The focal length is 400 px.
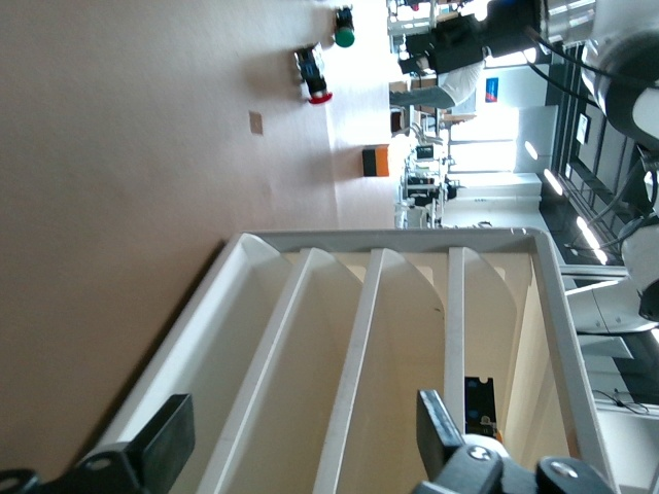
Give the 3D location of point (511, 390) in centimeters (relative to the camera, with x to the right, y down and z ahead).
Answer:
(18.5, 14.4, 41.1)

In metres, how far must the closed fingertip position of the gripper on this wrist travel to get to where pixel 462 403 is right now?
0.109

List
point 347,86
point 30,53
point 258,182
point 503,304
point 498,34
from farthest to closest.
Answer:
point 347,86
point 498,34
point 258,182
point 503,304
point 30,53

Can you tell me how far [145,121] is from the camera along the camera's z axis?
0.285m

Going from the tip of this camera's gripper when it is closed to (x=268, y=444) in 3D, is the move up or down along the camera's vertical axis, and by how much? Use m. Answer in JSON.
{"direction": "down", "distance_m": 0.073}

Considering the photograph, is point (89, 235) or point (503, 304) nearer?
point (89, 235)

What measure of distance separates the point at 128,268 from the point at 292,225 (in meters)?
0.302

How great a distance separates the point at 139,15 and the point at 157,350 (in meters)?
0.242

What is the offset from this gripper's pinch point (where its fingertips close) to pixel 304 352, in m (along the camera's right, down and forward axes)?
(-0.014, 0.026, 0.183)

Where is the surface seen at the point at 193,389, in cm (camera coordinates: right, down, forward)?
(-10.8, 10.7, 30.7)

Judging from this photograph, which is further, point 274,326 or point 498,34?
point 498,34

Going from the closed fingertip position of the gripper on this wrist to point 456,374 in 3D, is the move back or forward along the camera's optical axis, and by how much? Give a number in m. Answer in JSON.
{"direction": "forward", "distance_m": 0.078}

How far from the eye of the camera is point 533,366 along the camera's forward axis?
1.028ft

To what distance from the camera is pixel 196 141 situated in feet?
1.126

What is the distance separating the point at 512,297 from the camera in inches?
13.84

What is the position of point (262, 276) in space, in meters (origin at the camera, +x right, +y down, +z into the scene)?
(-0.070, 0.024, 0.393)

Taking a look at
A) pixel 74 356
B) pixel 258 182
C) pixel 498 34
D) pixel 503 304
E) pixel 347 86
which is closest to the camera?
pixel 74 356

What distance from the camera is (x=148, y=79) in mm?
288

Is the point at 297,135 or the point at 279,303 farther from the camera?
the point at 297,135

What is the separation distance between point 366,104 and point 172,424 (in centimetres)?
101.0

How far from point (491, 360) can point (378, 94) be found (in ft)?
3.326

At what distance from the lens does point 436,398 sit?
0.141 meters

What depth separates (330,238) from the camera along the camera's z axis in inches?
14.25

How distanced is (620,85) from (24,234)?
0.561m

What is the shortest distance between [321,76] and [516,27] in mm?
270

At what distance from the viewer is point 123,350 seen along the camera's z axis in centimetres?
26.8

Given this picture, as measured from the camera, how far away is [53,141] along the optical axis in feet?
0.720
